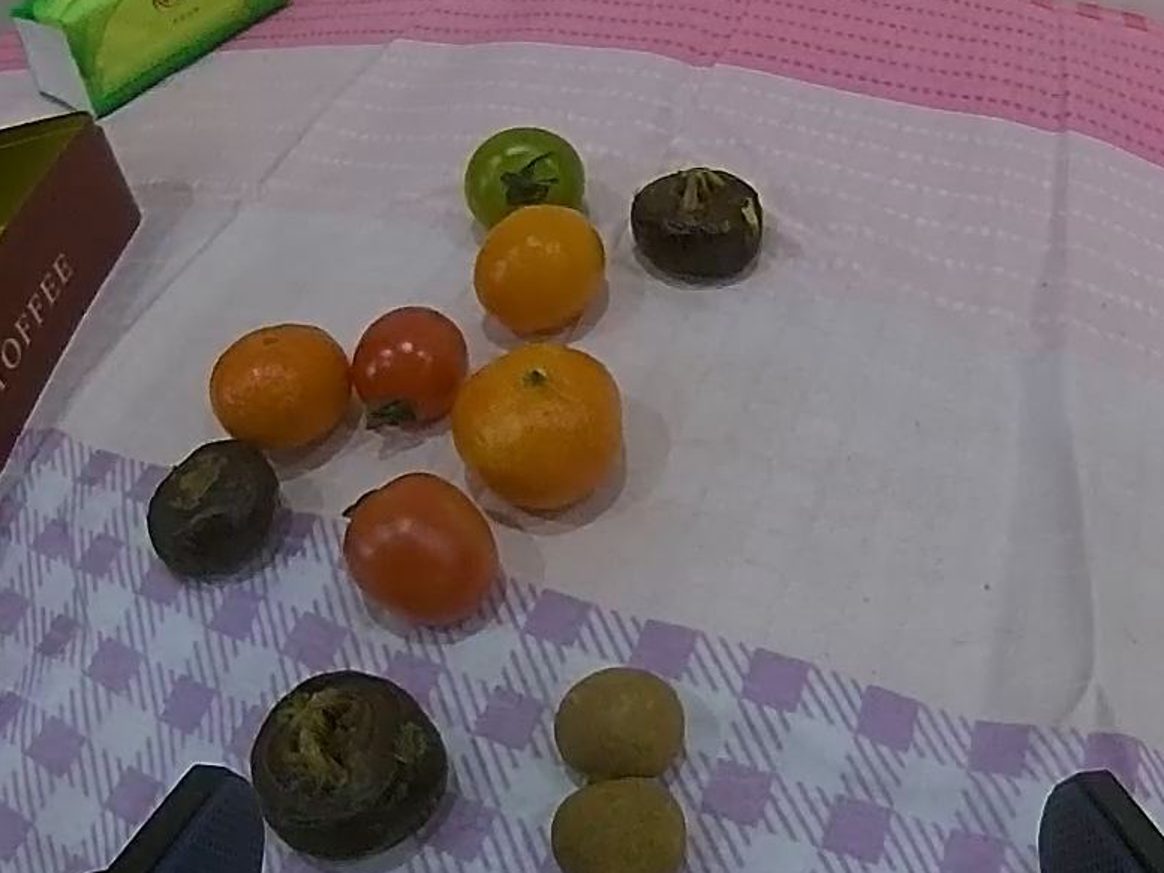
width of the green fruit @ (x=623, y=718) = 2.5 cm
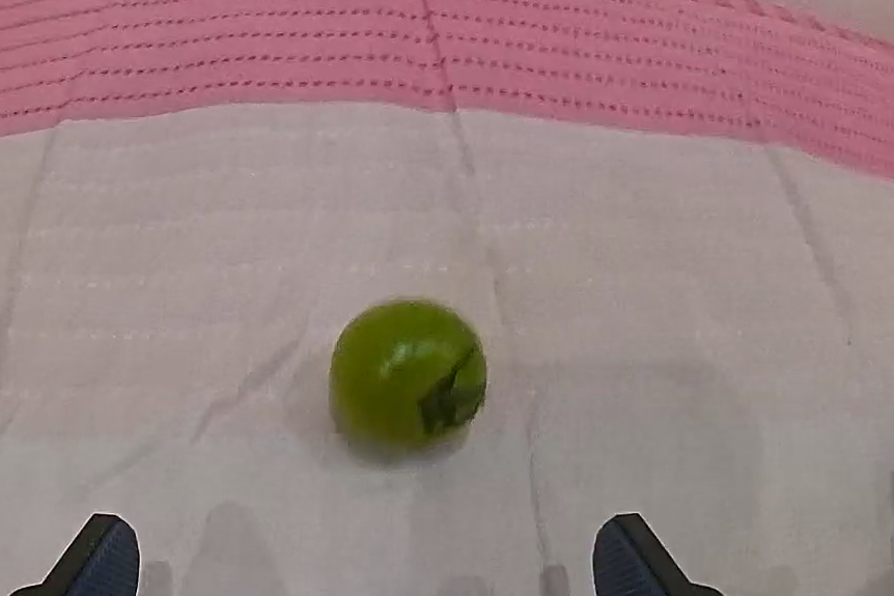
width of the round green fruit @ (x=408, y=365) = 3.6 cm
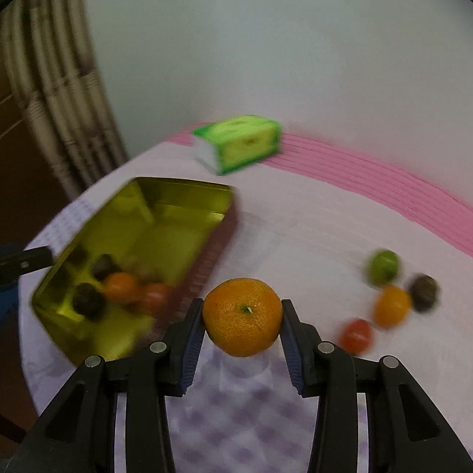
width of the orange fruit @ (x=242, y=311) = 3.7 cm
